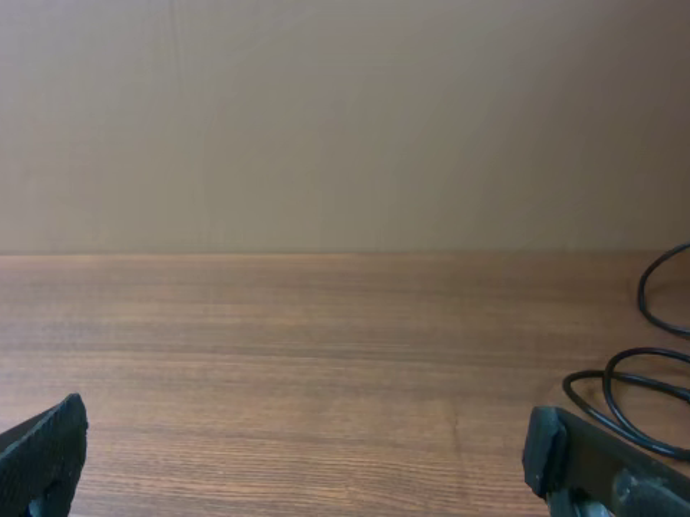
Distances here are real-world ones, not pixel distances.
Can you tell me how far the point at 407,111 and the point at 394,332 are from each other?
27.0 cm

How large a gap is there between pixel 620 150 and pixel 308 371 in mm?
460

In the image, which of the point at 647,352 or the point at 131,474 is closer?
the point at 131,474

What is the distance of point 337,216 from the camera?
62.0 centimetres

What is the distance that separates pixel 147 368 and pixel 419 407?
24.1cm

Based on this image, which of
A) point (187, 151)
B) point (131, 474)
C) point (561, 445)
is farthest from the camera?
point (187, 151)

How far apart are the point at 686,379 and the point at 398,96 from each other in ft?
1.294

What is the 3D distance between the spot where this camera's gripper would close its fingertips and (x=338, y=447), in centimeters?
25.6

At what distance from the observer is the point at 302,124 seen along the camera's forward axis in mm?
571

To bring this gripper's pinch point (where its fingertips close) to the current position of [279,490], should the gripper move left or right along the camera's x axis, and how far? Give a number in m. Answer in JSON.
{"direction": "left", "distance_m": 0.036}

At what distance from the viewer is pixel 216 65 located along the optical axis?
54.4 centimetres

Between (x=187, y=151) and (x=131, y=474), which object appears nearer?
(x=131, y=474)

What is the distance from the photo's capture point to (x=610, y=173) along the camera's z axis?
58.9 centimetres

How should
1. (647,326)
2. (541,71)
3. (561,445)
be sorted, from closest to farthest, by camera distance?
(561,445) → (647,326) → (541,71)

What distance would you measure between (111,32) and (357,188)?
1.147 ft

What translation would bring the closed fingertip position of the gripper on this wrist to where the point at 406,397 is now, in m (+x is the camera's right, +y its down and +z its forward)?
(0.055, 0.076, 0.283)

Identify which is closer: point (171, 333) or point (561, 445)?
point (561, 445)

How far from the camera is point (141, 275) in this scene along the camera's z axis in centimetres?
58.2

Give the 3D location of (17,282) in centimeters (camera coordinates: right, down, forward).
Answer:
(-41.9, 3.0, 56.6)

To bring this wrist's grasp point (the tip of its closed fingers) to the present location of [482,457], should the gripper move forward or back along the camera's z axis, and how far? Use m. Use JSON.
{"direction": "forward", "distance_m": 0.230}

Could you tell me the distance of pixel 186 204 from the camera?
61.7cm

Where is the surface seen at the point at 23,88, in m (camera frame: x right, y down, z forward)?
(-0.406, -0.215, 0.556)

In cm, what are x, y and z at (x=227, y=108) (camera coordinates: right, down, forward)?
(-14.5, -18.5, 56.4)

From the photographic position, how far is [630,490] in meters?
0.070

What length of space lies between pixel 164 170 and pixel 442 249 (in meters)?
0.383

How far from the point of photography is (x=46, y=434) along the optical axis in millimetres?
76

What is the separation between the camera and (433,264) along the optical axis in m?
0.598
